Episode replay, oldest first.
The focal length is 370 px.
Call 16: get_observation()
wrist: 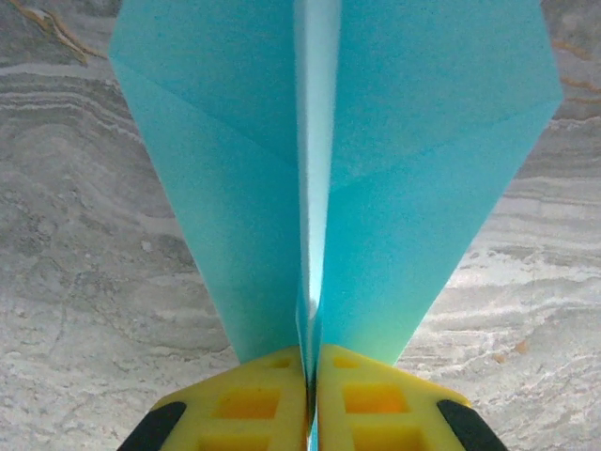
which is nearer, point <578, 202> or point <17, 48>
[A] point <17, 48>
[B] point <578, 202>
A
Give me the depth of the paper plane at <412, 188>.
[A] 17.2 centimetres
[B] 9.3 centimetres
B
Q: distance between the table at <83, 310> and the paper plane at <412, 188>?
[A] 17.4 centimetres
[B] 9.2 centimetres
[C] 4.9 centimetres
B
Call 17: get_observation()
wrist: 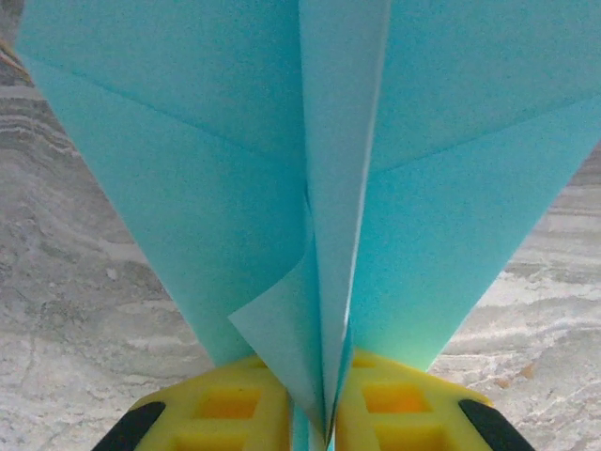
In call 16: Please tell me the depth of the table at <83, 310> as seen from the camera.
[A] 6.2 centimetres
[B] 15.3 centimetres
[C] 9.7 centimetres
C
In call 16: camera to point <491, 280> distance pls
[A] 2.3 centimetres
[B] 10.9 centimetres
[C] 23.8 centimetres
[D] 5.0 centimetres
B
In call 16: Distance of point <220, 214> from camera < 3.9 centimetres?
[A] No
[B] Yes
A
